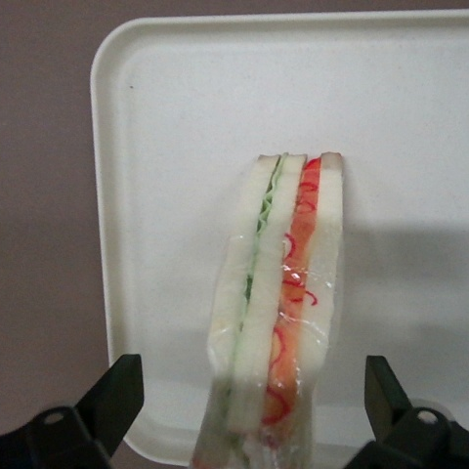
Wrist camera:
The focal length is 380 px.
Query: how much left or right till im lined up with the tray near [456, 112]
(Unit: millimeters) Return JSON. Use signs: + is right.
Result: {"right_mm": 101}
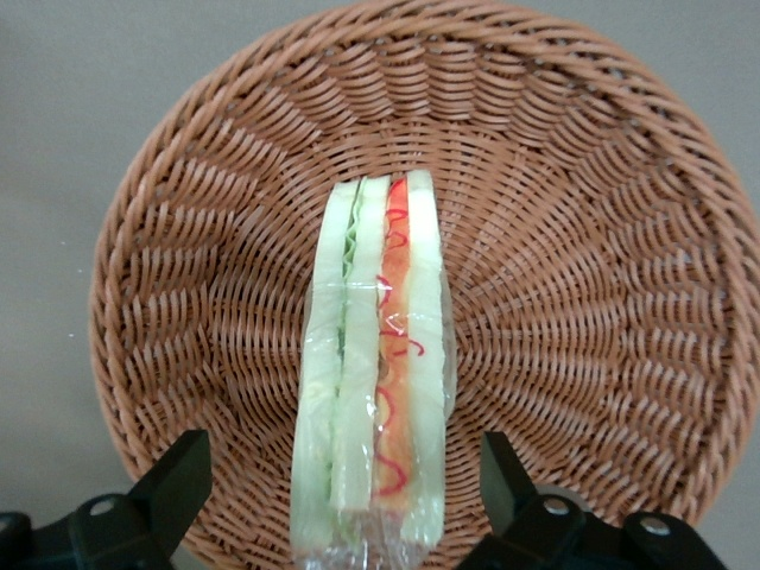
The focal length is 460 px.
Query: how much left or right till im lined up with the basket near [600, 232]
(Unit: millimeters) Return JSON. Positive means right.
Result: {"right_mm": 122}
